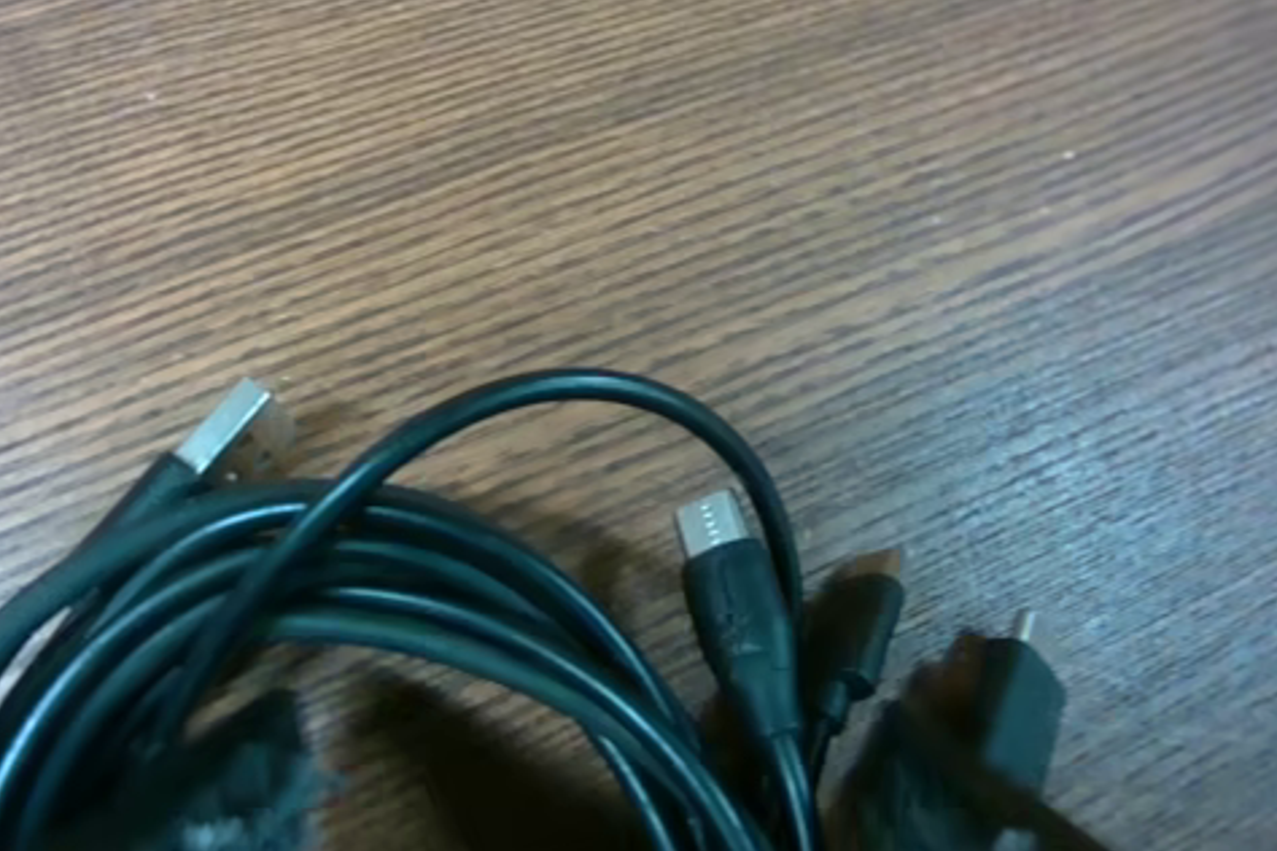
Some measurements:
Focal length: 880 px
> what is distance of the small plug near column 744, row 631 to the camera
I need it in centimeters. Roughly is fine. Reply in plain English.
It's 10 cm away.
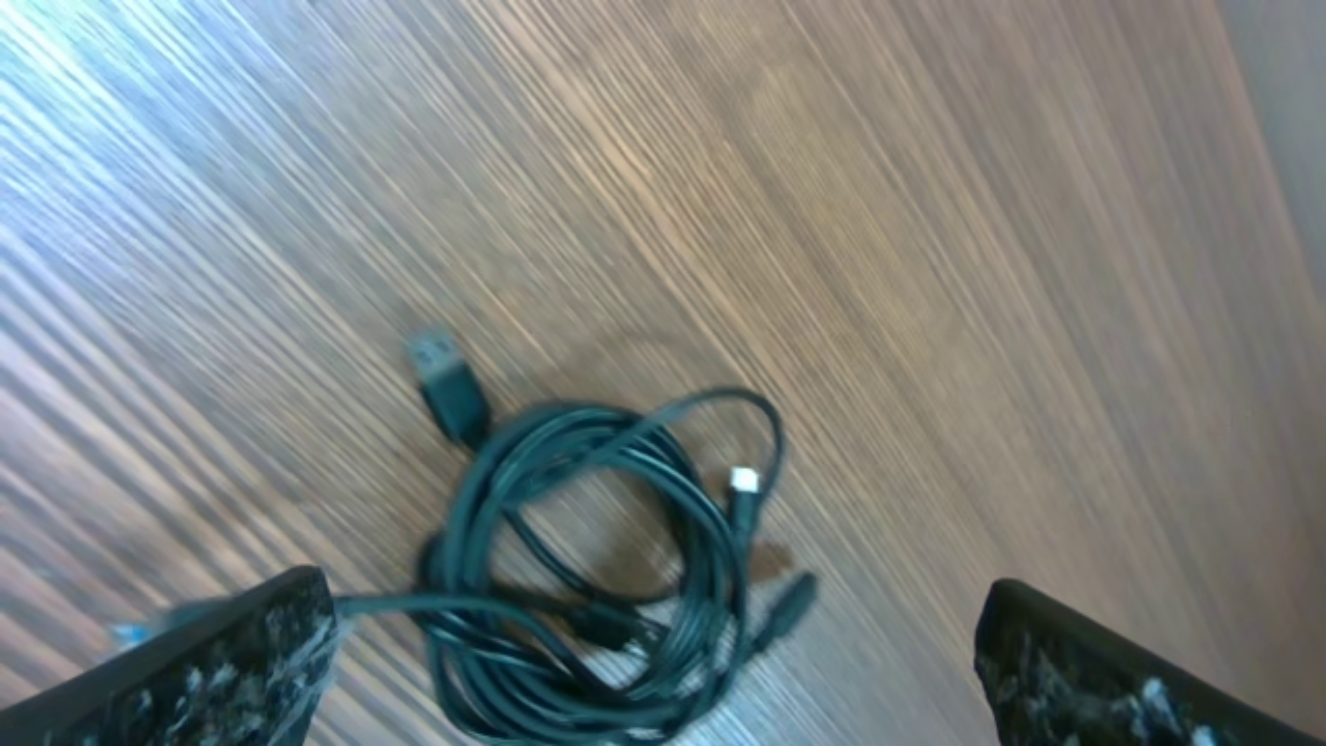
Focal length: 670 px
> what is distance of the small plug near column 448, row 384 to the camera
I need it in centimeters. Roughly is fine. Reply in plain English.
It's 18 cm away.
